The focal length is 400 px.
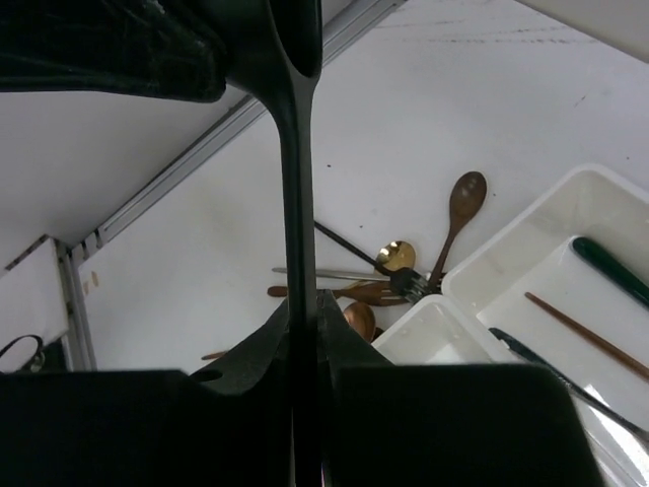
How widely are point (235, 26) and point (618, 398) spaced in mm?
351

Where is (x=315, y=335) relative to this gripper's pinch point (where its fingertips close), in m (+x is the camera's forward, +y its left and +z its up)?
(-0.050, -0.003, -0.003)

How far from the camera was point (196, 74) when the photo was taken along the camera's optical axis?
0.078 meters

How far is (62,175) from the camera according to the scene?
2.038 feet

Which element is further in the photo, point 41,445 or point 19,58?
point 19,58

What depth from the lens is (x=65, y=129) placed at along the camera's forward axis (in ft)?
1.896

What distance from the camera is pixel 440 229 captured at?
0.401m

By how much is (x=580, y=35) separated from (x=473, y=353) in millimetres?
365

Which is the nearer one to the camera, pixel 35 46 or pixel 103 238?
pixel 35 46

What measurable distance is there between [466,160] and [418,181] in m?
0.054

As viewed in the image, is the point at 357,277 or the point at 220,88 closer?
the point at 220,88

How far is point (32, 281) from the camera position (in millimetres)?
631

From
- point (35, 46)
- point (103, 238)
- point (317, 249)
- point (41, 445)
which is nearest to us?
point (41, 445)

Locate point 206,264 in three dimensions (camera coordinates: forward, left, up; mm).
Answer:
(504, 151, -23)

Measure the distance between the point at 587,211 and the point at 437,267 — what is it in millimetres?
131

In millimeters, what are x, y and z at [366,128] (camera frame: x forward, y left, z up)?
(492, -49, 145)

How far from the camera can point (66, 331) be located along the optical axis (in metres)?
0.555

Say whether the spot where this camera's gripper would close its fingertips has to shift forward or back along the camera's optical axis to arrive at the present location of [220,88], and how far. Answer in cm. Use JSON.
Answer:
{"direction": "back", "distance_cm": 6.7}

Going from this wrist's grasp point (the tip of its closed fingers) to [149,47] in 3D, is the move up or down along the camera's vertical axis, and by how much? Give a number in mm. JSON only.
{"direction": "up", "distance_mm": 57}

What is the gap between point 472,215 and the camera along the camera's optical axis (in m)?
0.385

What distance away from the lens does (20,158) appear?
57.3 centimetres

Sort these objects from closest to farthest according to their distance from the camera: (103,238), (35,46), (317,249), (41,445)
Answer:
(41,445) → (35,46) → (317,249) → (103,238)

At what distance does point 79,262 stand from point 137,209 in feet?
0.414

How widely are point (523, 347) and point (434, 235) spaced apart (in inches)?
5.16

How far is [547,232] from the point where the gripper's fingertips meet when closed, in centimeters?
24.7

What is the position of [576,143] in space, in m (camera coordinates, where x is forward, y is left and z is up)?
(0.382, -0.241, 0.099)

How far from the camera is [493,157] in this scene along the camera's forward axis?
0.410 metres
